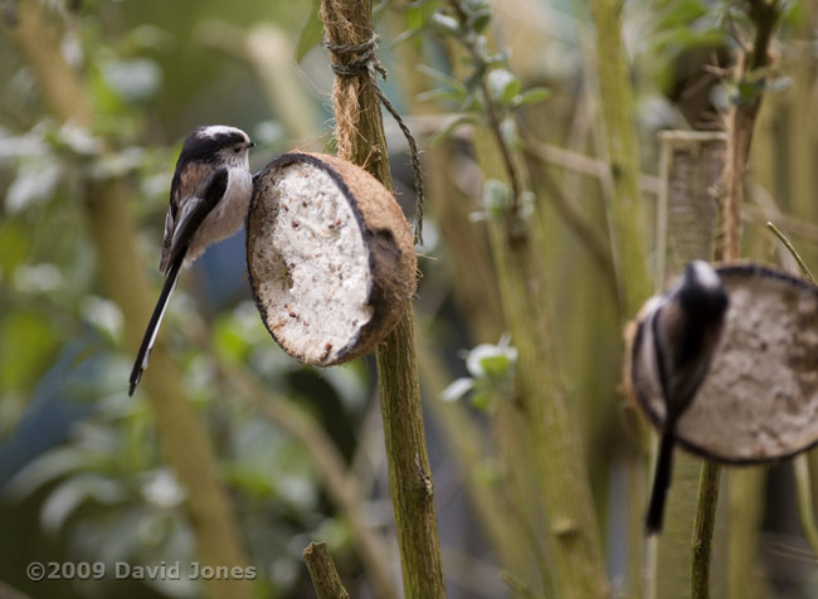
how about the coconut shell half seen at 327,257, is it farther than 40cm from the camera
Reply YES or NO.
YES
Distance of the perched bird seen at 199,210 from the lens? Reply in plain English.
It's about 64.4cm away.
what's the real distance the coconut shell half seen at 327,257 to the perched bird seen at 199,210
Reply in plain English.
Estimated: 8.3cm.
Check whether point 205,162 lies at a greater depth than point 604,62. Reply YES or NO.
NO
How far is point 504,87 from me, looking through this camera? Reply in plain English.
It's roughly 71.3cm from the lens.
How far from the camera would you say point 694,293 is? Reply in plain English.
That's 50.8cm.
